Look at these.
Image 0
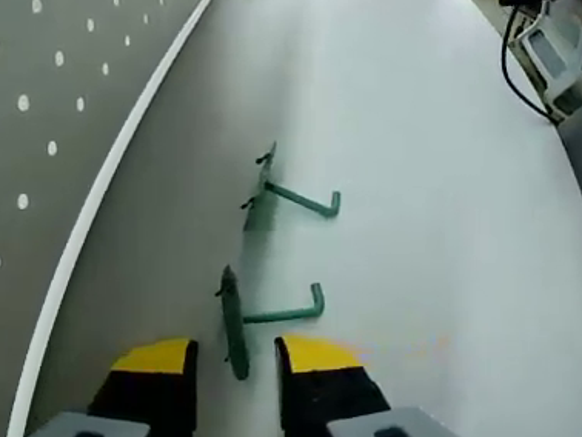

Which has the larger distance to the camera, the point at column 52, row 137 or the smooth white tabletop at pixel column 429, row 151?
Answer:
The smooth white tabletop at pixel column 429, row 151
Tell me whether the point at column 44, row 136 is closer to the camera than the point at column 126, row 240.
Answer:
Yes
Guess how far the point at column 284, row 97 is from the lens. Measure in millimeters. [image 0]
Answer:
Approx. 196 mm
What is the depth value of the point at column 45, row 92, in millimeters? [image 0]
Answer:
Approx. 89 mm
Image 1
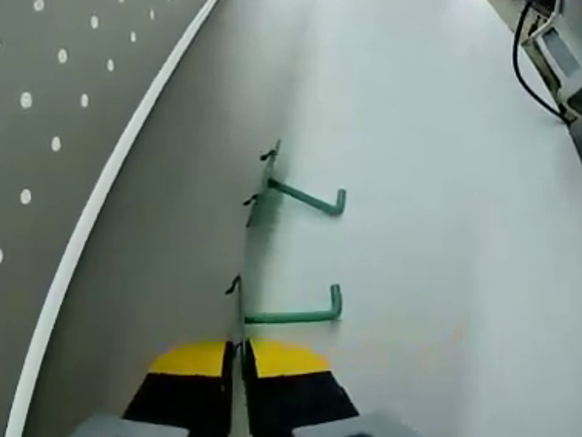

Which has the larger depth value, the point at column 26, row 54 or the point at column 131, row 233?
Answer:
The point at column 131, row 233
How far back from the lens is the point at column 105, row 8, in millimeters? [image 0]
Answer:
Approx. 109 mm
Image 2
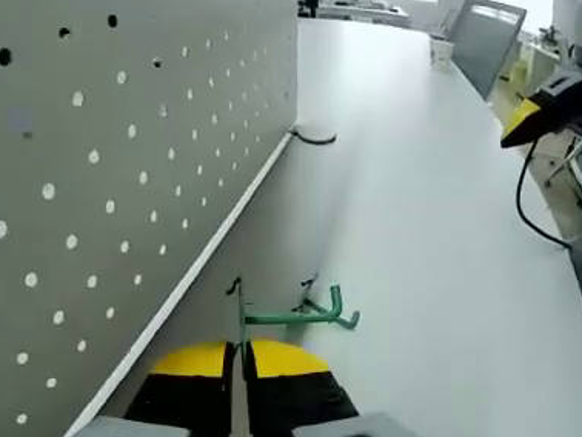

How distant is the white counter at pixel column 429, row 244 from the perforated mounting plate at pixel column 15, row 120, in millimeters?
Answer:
Approx. 294 mm
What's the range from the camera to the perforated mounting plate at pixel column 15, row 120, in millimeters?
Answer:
Approx. 72 mm
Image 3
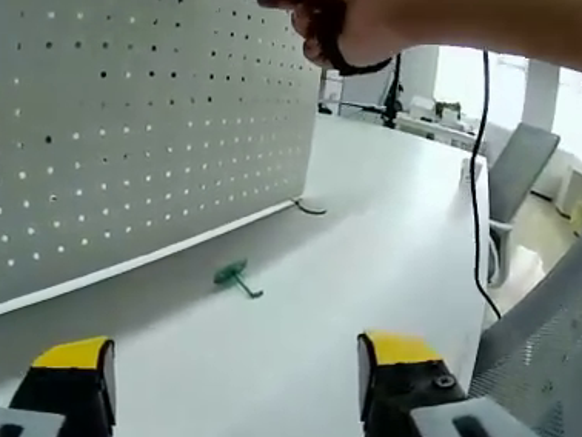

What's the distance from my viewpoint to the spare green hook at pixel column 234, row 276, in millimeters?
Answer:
Approx. 348 mm
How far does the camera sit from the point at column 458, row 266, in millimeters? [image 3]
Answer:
Approx. 453 mm
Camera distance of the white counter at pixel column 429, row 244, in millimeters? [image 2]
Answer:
Approx. 270 mm
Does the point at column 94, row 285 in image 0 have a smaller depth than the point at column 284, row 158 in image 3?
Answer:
Yes
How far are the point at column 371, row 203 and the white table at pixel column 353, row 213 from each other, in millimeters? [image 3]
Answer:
Approx. 75 mm
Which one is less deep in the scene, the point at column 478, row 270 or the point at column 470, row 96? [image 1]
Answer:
The point at column 478, row 270
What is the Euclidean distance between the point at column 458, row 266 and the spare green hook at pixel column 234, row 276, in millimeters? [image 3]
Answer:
Approx. 337 mm
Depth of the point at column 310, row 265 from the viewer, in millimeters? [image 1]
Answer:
Approx. 146 mm
